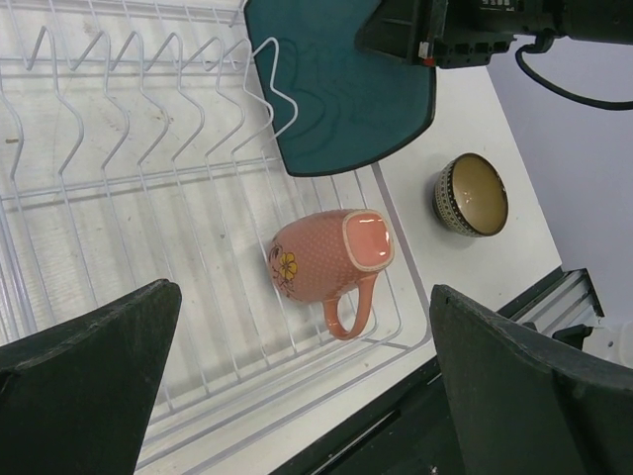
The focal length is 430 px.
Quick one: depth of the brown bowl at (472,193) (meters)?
0.576 meters

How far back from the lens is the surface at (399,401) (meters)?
0.494 meters

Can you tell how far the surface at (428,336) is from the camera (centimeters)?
52.7 centimeters

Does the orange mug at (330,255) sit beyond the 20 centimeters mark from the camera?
yes

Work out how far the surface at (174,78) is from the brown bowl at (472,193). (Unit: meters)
0.395 meters

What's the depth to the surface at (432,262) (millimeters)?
566 millimeters

